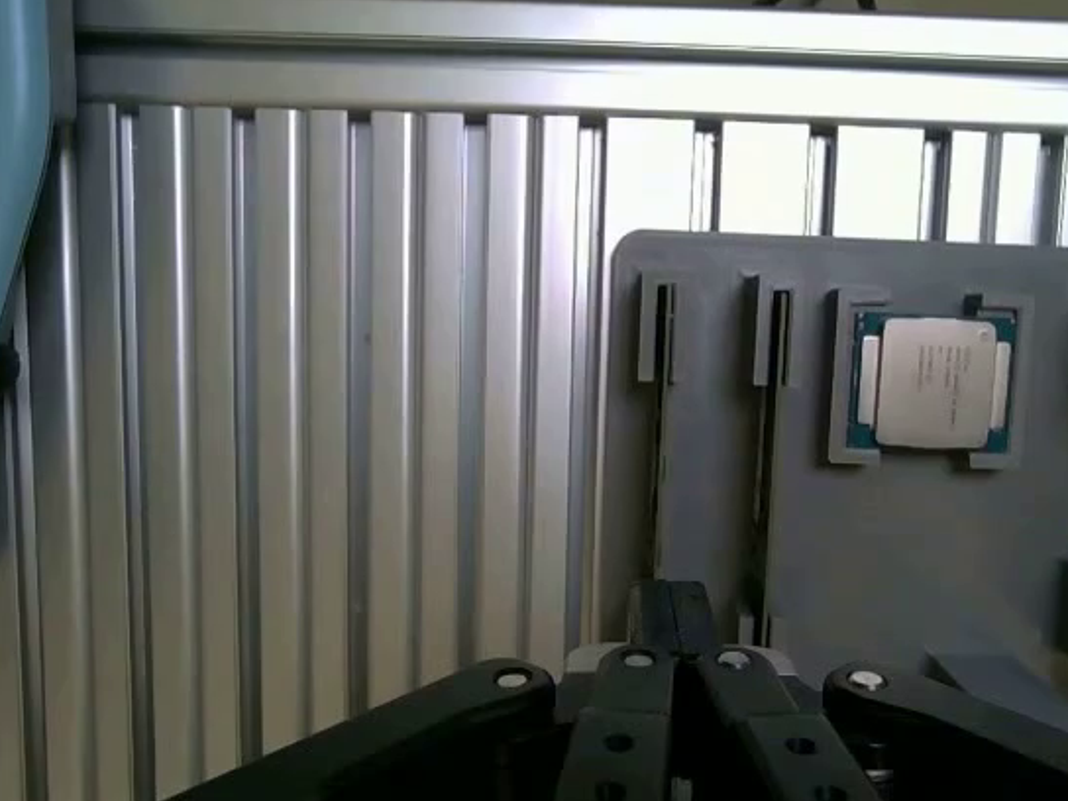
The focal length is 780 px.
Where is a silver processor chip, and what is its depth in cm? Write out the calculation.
Pixel: (935, 383)
Edges: (933, 448), (938, 319)
Span in pixels = sqrt((938 - 933)**2 + (448 - 319)**2) = 129 px
Real span ~ 4.2 cm
Distance = focal length * real span / span in pixels = 780 * 4.2 / 129 = 25.4 cm
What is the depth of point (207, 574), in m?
0.279
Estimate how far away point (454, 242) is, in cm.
27.0
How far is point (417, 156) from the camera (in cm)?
26.9
